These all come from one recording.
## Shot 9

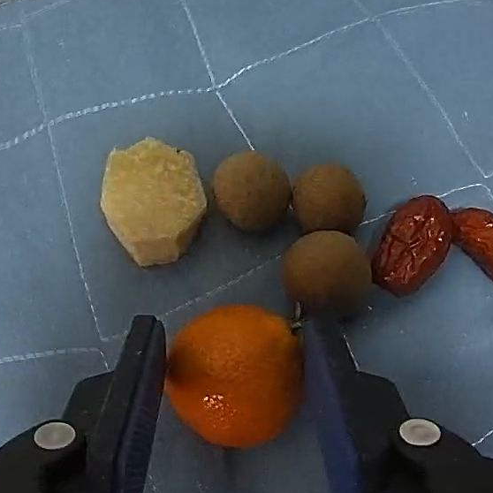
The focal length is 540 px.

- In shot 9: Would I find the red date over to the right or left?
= right
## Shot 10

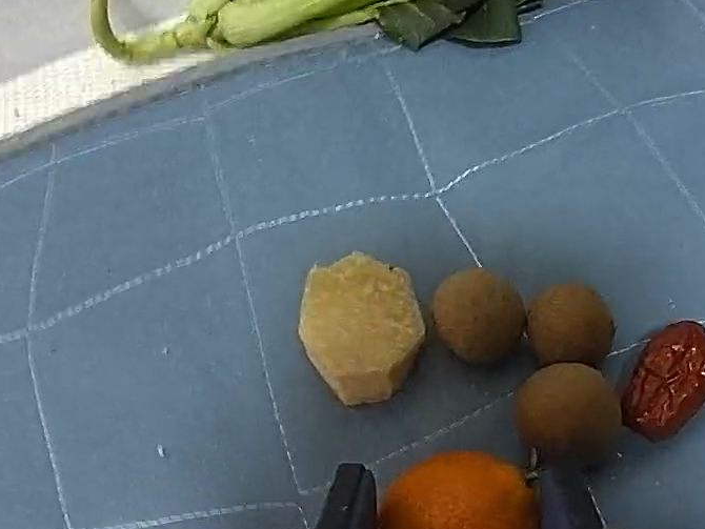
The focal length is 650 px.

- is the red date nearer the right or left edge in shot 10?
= right
